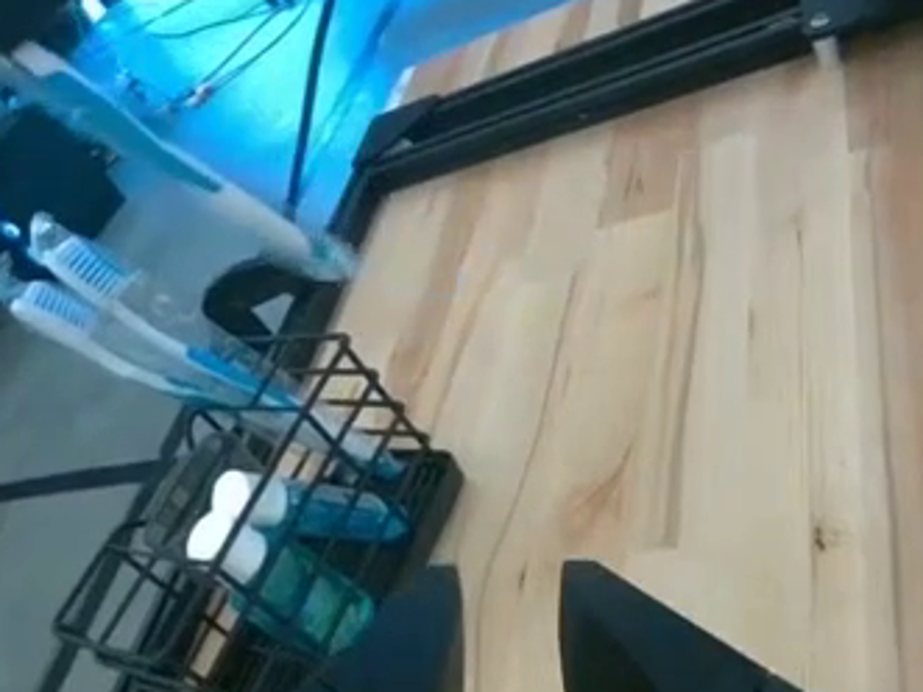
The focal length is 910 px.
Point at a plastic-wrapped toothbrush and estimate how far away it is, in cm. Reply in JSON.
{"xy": [165, 322], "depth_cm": 35.8}
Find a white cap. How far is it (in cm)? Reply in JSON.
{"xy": [246, 556], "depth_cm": 33.5}
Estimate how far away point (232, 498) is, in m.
0.347
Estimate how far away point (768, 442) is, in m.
0.360
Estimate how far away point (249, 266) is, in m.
0.596
